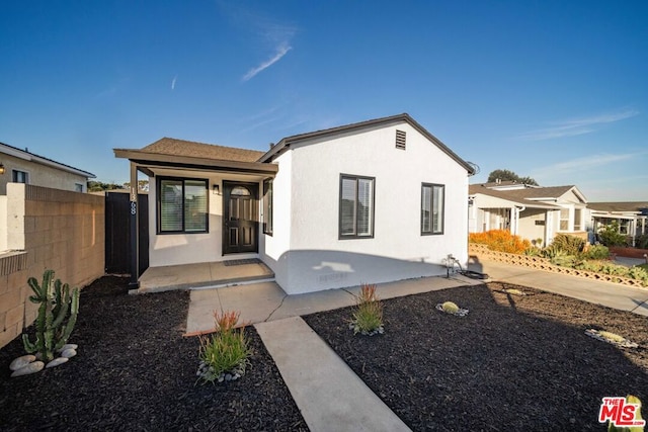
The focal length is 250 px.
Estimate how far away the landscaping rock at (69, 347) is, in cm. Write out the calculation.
Edges: (58, 350), (78, 346)
Real size ≈ 25.3 cm
Size in the image = sqrt((78 - 58)^2 + (350 - 346)^2) = 20 px
Distance from the camera = focal length * real size / size in the image = 250 * 25.3 / 20 = 316.2 cm
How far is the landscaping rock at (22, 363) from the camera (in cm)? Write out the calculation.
Edges: (9, 367), (35, 356)
Real size ≈ 31.6 cm
Size in the image = sqrt((35 - 9)^2 + (367 - 356)^2) = 28 px
Distance from the camera = focal length * real size / size in the image = 250 * 31.6 / 28 = 282.1 cm
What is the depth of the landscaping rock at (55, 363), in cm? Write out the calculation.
Edges: (45, 367), (68, 358)
Real size ≈ 29.2 cm
Size in the image = sqrt((68 - 45)^2 + (367 - 358)^2) = 25 px
Distance from the camera = focal length * real size / size in the image = 250 * 29.2 / 25 = 292.0 cm
